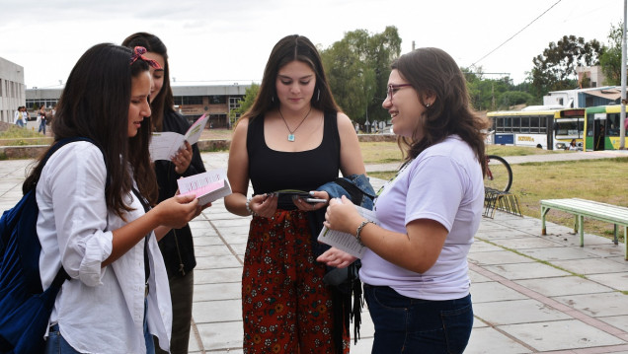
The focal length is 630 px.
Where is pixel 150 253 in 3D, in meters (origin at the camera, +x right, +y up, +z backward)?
(-0.56, -0.26, -2.13)

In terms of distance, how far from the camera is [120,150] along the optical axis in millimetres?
1941

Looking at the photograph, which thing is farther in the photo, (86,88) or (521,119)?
(521,119)

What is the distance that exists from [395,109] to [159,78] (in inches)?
50.4

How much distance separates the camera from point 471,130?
2098mm

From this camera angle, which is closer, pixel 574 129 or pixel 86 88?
pixel 86 88

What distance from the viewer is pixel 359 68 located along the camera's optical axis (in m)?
49.3

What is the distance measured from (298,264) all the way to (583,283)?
3812 mm

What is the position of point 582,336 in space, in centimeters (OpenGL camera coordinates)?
(182, -108, -424)

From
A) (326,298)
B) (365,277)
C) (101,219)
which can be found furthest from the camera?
(326,298)

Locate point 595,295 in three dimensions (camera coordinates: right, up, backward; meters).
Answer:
(2.36, -0.99, -5.23)

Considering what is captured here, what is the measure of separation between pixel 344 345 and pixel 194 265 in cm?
82

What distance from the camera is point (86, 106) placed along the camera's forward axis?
6.31 ft

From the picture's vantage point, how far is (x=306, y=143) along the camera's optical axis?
2.91m

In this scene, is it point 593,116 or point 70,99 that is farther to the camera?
point 593,116

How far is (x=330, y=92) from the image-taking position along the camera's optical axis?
2.98 m

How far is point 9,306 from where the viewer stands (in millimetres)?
1823

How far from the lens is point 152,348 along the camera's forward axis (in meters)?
2.16

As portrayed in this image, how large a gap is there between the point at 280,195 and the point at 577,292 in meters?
3.61

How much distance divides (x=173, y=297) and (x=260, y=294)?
0.51 m

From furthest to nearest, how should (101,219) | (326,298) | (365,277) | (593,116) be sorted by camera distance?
(593,116)
(326,298)
(365,277)
(101,219)

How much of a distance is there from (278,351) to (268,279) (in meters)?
0.31

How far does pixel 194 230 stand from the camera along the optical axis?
319 inches
